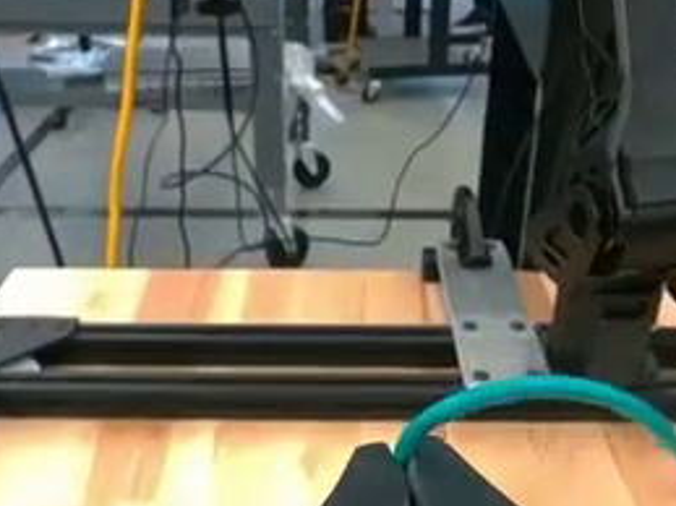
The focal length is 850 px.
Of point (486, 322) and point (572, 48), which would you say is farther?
point (486, 322)

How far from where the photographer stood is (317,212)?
2535 millimetres

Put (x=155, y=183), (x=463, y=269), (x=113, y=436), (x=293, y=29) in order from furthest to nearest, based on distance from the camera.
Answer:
(x=155, y=183)
(x=293, y=29)
(x=463, y=269)
(x=113, y=436)

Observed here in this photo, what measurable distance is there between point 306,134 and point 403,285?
2018 millimetres

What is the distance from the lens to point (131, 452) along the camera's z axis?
45.5cm

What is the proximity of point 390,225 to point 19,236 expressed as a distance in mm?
1063

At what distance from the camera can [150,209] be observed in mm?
2495

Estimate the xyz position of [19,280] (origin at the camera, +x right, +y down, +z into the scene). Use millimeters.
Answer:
(-238, 21, 628)

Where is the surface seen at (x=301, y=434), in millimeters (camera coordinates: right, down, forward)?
(-21, 103, 470)

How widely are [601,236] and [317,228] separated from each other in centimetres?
202.7

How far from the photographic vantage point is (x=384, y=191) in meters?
2.669

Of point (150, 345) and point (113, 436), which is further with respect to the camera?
point (150, 345)

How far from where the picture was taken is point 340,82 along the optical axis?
3.618 metres

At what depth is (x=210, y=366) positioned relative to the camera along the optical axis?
0.512m

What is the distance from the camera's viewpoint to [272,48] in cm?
199.8

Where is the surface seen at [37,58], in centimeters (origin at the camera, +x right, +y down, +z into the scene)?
(-82.8, -53.2, 237.6)

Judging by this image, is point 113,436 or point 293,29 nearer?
point 113,436

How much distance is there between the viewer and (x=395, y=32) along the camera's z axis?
378.9 cm

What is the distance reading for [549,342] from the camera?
0.503m

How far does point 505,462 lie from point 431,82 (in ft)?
11.124

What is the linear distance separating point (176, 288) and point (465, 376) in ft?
0.796

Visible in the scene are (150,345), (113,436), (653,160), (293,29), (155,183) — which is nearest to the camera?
(653,160)

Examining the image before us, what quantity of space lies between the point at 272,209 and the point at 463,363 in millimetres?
1758
